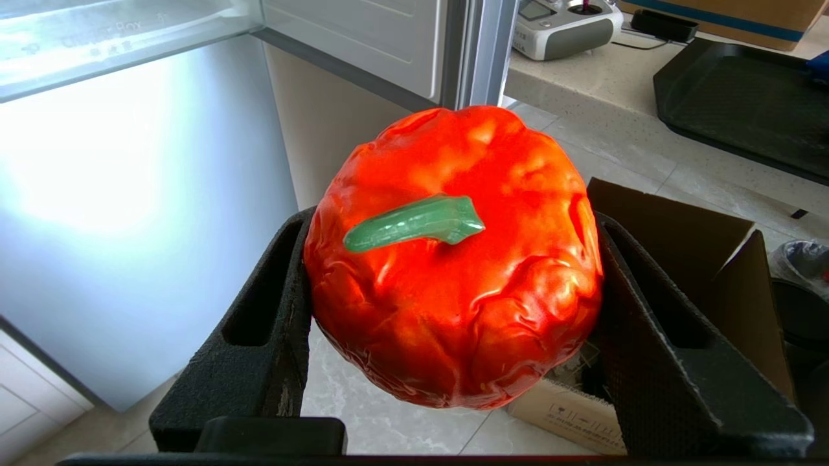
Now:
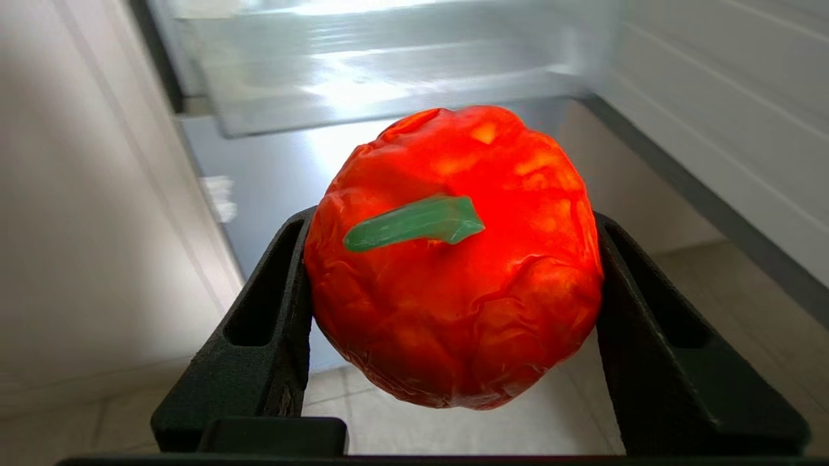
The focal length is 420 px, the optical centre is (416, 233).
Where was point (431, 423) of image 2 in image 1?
[349, 392]
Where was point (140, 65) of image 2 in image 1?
out of view
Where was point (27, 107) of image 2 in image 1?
out of view
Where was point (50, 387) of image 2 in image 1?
out of view
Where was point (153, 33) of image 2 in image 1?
out of view
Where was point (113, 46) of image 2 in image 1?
out of view
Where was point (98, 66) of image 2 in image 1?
out of view
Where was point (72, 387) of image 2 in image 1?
out of view
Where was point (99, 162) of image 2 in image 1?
out of view
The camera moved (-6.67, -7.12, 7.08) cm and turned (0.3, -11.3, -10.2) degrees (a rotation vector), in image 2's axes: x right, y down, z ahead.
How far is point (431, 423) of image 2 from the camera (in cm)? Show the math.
Match in image 1: (349, 392)
Lens distortion: small
Without the rotation = (349, 392) rotated by (-0.3, 11.3, 10.2) degrees = (405, 385)
Parallax in y = 385 - 423 = -38 px
Pixels from centre = 385 - 233 = 152 px
Depth = (focal length × move down - pixels from centre × move ahead) / parallax = (420 × (-7.12) - 152 × 7.08) / (-38) = (-2990.4 - 1076.16) / (-38) = -4066.56 / (-38) = 107.0 cm
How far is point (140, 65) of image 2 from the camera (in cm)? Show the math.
Match in image 1: out of view, so can't triangulate
Estimated depth ≈ 59.1 cm
